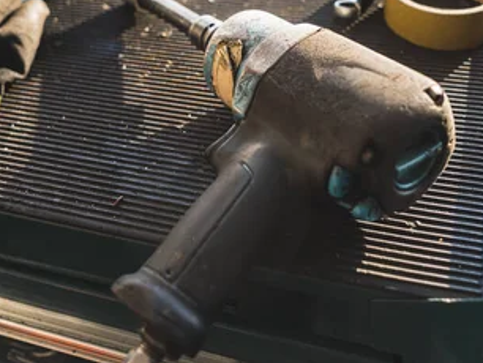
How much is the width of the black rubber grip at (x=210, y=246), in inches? 1.9 in
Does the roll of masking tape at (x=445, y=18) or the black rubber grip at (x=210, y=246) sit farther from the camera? the roll of masking tape
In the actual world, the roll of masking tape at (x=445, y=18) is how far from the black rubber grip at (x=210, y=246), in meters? 0.291 m
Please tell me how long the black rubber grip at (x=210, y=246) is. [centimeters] 12.8 cm
